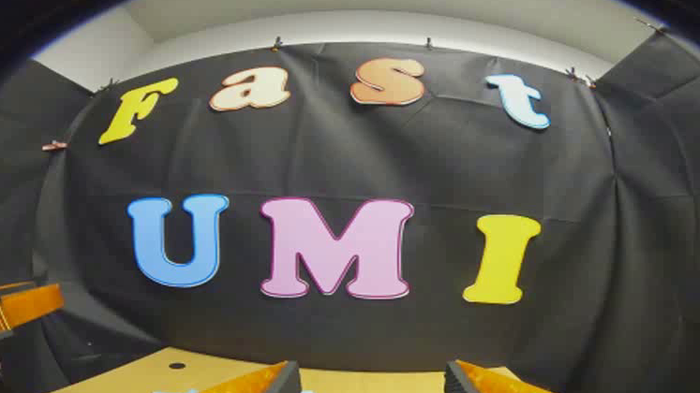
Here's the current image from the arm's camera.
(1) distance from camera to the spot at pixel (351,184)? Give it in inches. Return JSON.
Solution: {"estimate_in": 26.4}
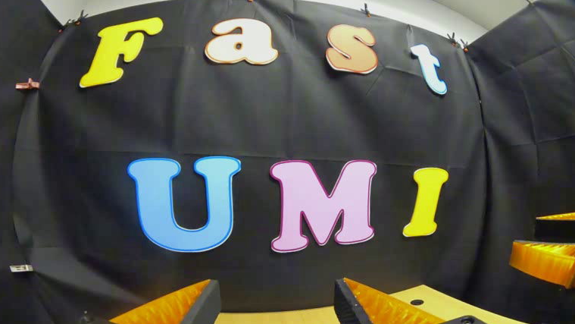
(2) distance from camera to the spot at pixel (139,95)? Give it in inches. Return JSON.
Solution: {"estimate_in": 25.6}
